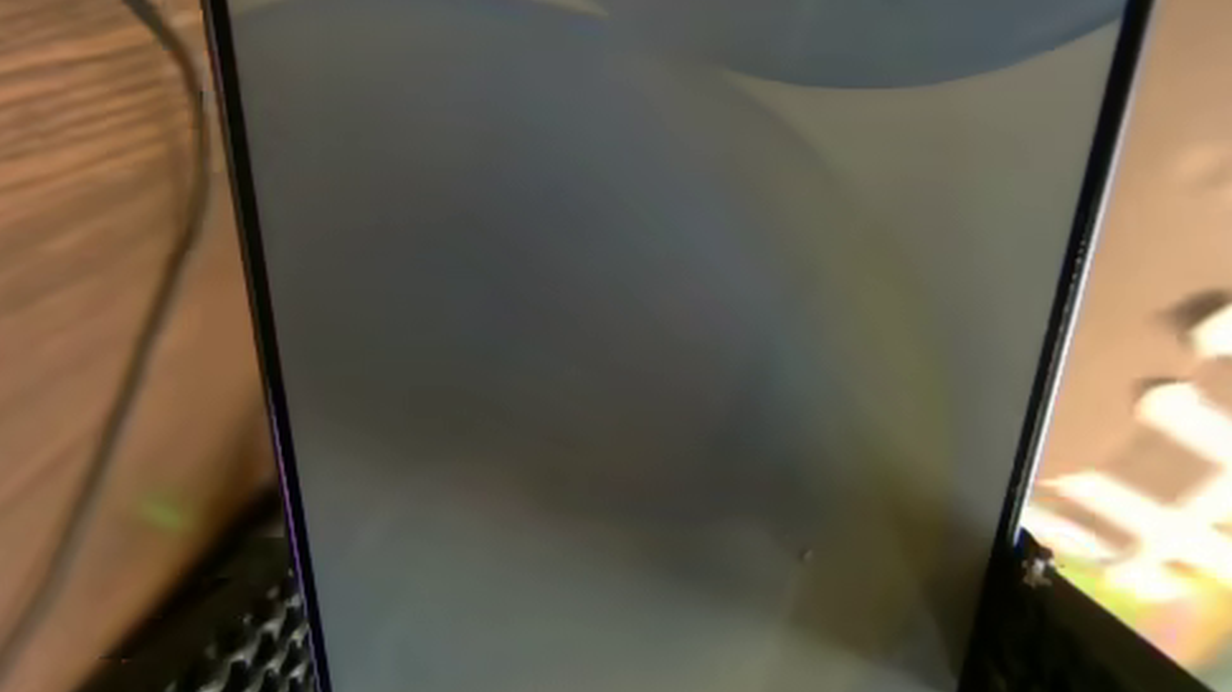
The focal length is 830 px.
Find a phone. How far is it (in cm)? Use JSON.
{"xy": [673, 102], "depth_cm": 7.1}
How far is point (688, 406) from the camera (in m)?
0.081
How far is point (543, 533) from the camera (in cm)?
8.6
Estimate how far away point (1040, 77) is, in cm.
6.8
